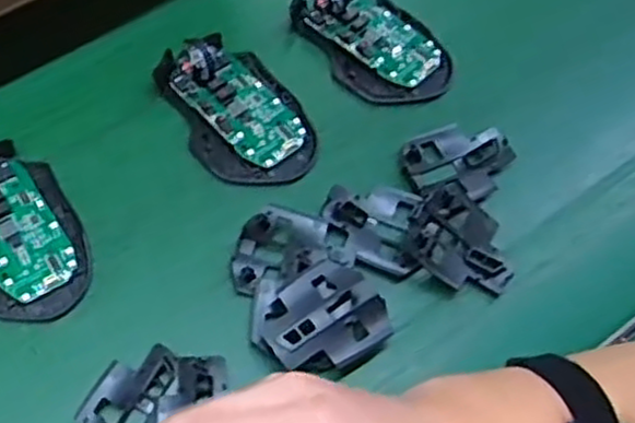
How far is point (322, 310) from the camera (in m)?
0.398
